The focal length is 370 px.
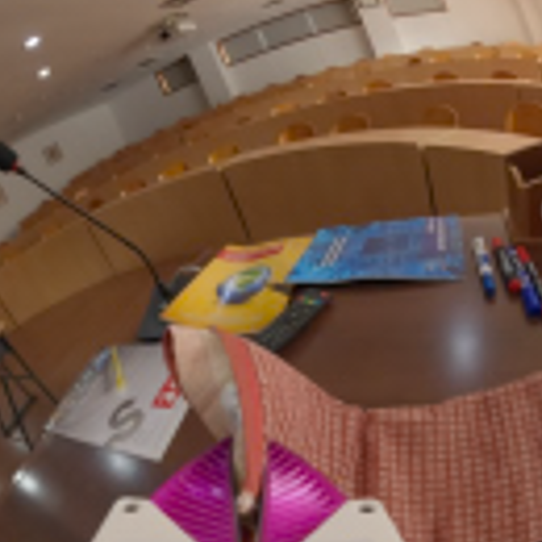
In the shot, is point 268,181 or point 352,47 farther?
point 352,47

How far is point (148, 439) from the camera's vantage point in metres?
0.403

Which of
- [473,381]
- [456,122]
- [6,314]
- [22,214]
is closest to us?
[473,381]

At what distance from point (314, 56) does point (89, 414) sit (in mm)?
6934

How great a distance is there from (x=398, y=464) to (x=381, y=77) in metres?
4.244

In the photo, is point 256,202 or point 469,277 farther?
point 256,202

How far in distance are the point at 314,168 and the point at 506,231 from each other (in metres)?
1.940

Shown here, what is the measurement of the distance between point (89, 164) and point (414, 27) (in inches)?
275.23

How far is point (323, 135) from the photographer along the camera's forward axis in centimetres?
332.5

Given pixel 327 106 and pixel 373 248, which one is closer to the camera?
pixel 373 248

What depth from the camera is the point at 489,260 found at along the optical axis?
463 mm

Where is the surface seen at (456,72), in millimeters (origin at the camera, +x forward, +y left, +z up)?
(2948, -1909, 2063)

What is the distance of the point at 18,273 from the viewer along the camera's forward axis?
373.1 cm

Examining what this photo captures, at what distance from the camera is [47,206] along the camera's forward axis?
17.903ft

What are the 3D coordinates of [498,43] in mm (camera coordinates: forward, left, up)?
(4371, -4012, 4083)

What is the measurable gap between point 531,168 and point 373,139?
162.9cm

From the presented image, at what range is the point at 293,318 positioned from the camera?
19.53 inches

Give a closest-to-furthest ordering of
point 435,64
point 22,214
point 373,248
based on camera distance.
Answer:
point 373,248 < point 435,64 < point 22,214

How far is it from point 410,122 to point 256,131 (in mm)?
1677

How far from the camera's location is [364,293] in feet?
1.702

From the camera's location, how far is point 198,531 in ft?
0.249

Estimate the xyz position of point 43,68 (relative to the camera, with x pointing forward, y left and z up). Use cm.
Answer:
(269.6, 222.3, 212.0)

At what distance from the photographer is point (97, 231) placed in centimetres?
379.1
